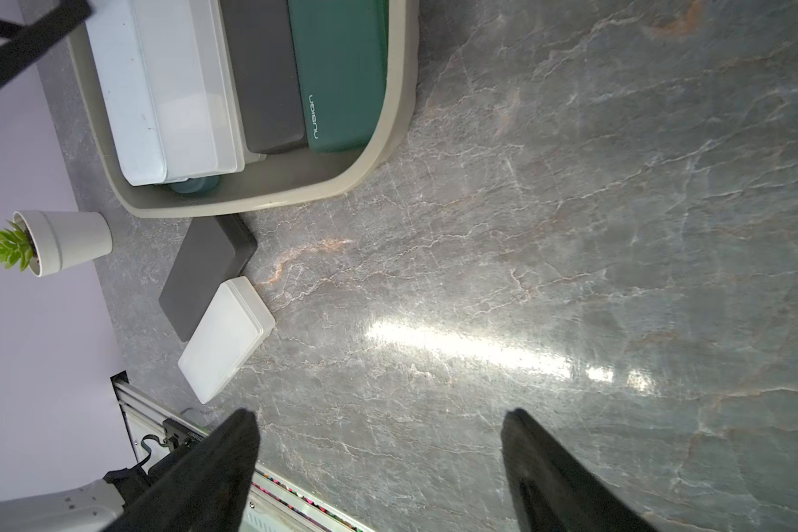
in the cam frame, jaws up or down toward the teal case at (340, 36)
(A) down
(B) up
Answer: (B)
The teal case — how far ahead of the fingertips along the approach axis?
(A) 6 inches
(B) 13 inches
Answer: (A)
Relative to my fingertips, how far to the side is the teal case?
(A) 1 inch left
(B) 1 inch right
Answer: (A)
